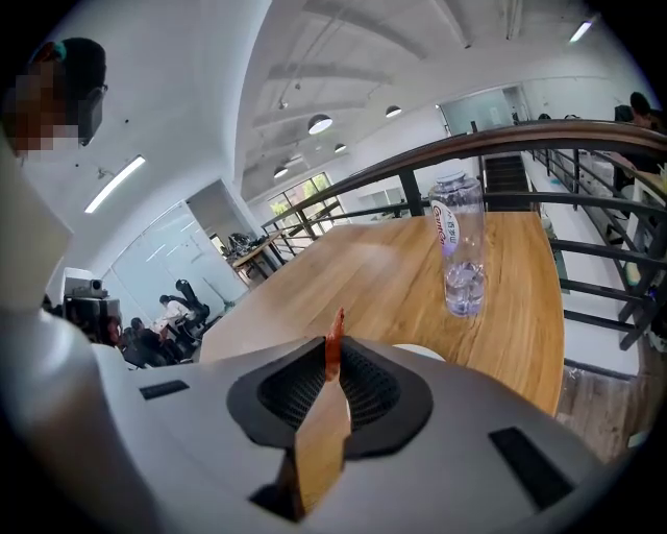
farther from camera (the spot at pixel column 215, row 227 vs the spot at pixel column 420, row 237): the spot at pixel column 215, row 227
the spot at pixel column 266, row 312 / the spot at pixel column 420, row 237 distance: 22.5 inches
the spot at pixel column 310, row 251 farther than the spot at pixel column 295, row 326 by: 16.4 inches
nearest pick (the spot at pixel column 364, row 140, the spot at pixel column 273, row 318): the spot at pixel column 273, row 318
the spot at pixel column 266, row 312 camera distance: 20.5 inches
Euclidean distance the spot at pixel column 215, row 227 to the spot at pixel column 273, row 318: 223.7 inches
